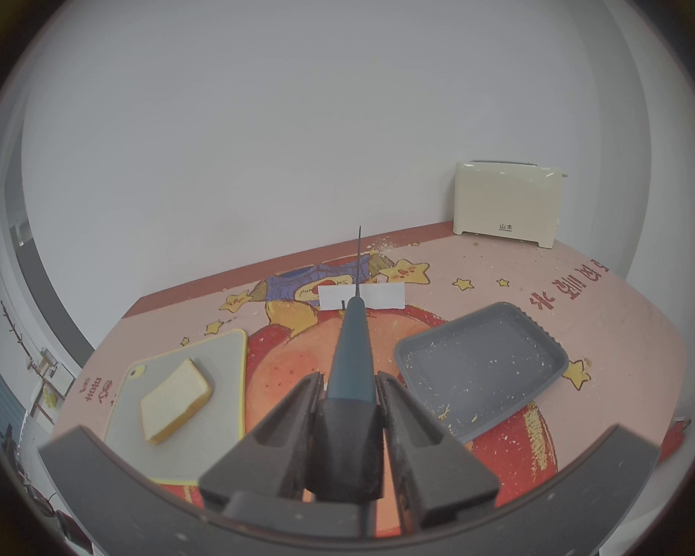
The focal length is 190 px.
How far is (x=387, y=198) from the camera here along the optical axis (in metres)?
0.436

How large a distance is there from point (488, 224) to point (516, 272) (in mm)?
139

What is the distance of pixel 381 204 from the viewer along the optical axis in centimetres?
44.2

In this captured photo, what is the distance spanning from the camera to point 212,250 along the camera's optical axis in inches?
17.24

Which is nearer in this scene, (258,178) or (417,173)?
(258,178)

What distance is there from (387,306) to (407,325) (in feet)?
0.126

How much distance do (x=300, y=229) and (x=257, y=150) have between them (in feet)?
0.666

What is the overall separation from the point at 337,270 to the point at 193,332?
0.284 metres

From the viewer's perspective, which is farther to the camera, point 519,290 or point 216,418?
point 519,290

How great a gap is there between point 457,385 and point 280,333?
21.2cm

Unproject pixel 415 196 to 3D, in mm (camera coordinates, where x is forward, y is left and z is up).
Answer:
(440, -167, 201)

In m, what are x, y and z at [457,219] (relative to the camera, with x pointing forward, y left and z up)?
(0.383, -0.243, 0.129)

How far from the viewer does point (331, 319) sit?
254 mm

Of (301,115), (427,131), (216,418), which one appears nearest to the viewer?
(216,418)

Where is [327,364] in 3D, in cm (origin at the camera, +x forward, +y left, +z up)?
(19.4, 2.2, -9.1)

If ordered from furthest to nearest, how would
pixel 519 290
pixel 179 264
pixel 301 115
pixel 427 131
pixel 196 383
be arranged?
pixel 179 264
pixel 427 131
pixel 301 115
pixel 519 290
pixel 196 383

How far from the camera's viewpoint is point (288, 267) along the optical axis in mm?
411

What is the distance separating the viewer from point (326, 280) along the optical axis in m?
0.337

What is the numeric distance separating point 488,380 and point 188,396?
305 millimetres

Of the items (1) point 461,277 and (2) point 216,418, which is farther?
(1) point 461,277

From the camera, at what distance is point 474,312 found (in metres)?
0.194

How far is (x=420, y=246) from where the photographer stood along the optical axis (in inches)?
15.23

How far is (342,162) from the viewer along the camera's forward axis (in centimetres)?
38.4
